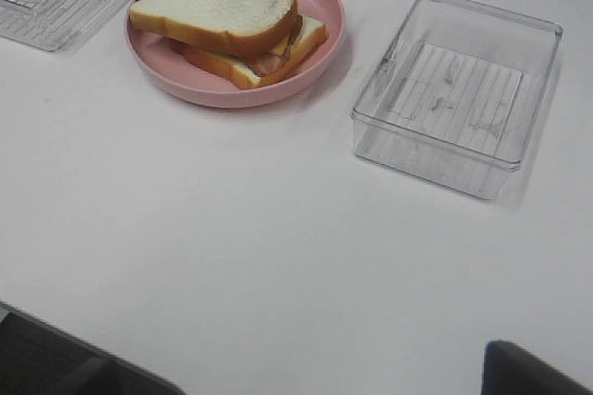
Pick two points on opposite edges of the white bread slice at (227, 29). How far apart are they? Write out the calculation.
Physical size ≈ 13.8 cm
Edge pixels: (139, 29), (290, 29)
Size in pixels = 290 - 139 = 151 px
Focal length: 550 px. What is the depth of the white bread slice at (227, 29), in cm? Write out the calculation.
Depth = focal length * physical size / size in pixels = 550 * 13.8 / 151 = 50.3 cm
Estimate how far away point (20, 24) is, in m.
0.556
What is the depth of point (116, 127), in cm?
47.9
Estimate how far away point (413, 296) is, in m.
0.394
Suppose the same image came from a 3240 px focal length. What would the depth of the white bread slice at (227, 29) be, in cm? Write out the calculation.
Depth = focal length * physical size / size in pixels = 3240 * 13.8 / 151 = 296.1 cm
